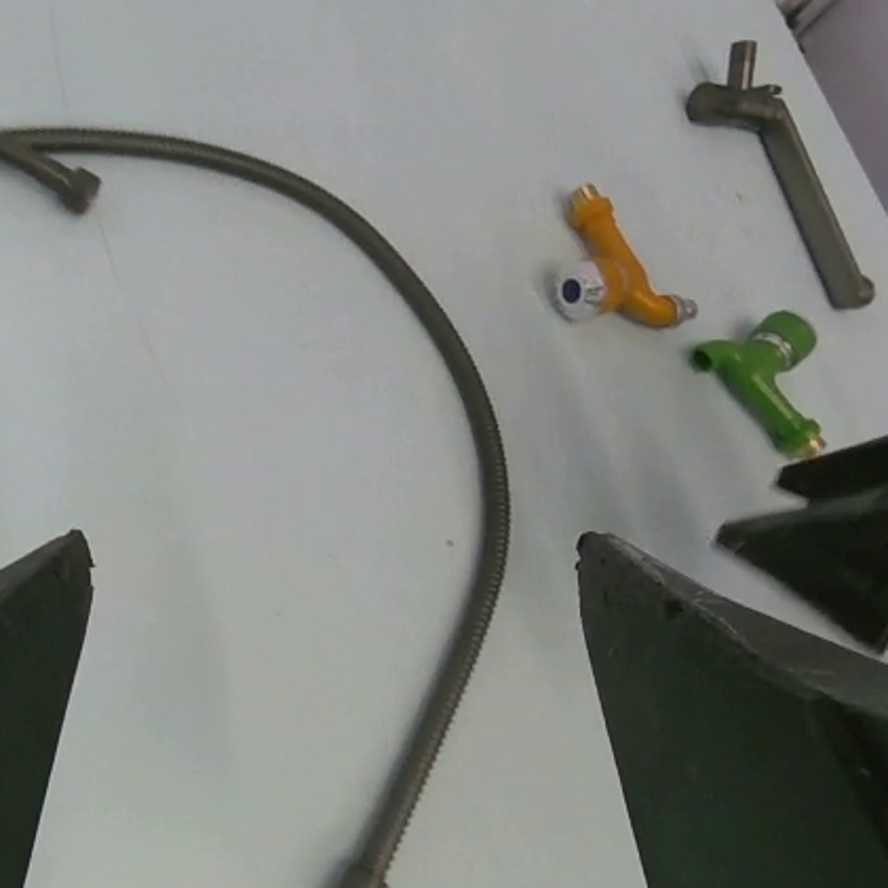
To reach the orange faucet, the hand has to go right.
